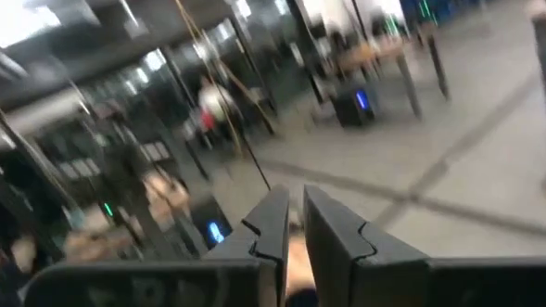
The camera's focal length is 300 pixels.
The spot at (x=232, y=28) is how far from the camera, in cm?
~427.1 cm.

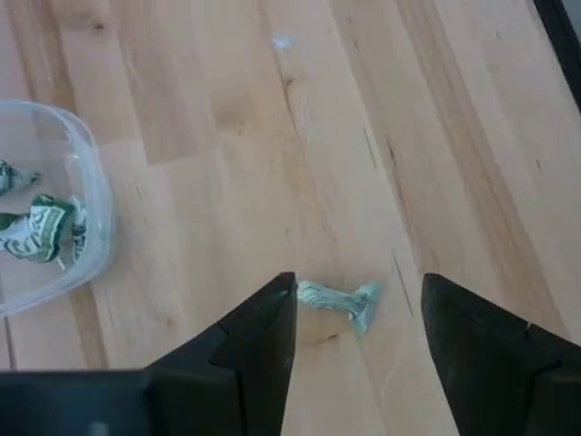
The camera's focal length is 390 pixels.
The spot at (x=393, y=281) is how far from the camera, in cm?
~22.5 cm.

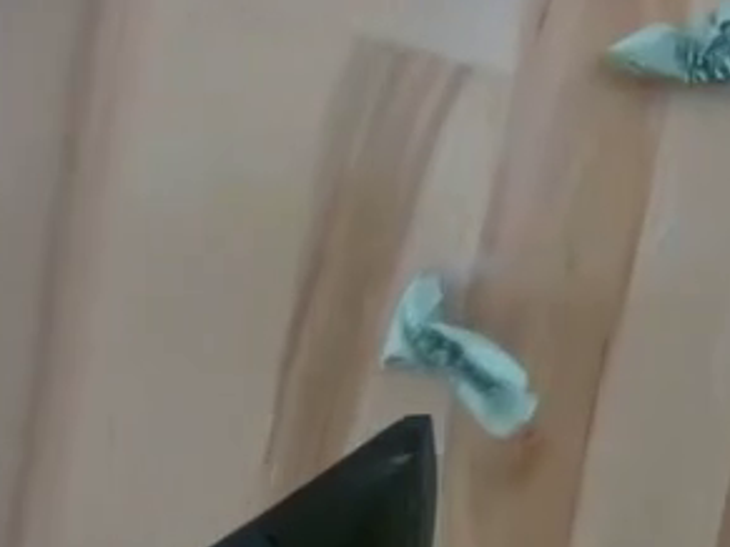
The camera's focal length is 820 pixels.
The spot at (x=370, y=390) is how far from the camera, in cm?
~22.1 cm.

